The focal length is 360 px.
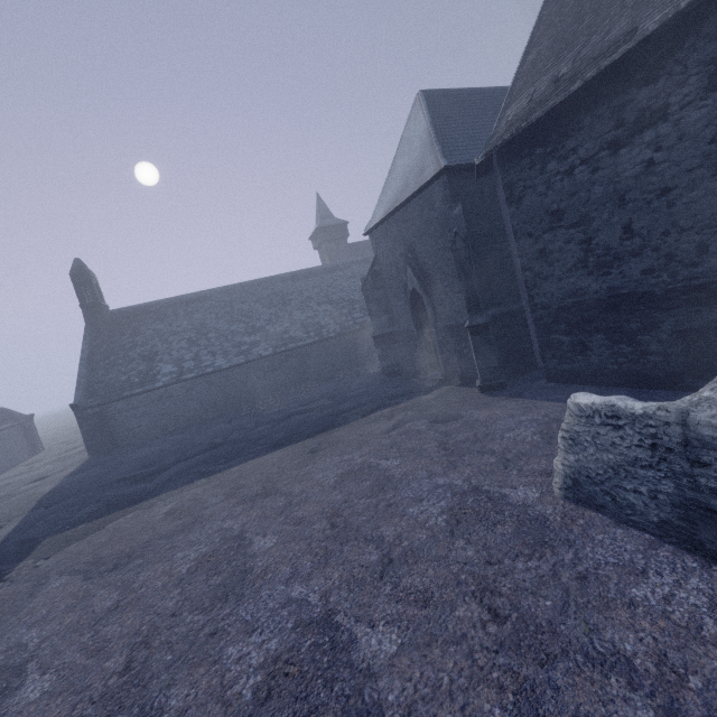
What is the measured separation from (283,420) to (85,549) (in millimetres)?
8618

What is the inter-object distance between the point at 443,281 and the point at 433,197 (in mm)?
3056

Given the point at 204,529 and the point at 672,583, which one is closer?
the point at 672,583

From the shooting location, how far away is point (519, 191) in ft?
33.7

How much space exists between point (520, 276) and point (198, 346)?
816 inches

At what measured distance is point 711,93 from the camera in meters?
6.25

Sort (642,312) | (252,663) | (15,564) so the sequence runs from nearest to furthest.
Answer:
(252,663)
(642,312)
(15,564)

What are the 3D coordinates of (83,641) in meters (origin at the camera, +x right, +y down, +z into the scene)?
(-4.12, 4.24, 5.38)

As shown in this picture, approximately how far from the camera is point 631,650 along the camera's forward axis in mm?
3232

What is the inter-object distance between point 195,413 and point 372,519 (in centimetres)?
1963

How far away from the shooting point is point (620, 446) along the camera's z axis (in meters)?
4.44

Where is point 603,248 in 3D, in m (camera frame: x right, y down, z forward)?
(5.89, -2.66, 8.63)

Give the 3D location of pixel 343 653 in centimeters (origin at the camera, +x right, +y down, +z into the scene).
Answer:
(-17, 329, 399)

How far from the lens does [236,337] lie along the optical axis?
996 inches

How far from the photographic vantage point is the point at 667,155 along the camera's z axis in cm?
704

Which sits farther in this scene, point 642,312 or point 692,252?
point 642,312

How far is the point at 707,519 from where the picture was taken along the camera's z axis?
12.3 feet

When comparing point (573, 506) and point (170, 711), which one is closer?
point (170, 711)

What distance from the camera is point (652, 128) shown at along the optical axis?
23.4ft

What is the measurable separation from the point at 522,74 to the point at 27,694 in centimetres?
1652

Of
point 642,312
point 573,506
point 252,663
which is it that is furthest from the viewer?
point 642,312

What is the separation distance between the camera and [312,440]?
12164 millimetres

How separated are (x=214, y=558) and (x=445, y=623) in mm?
4539
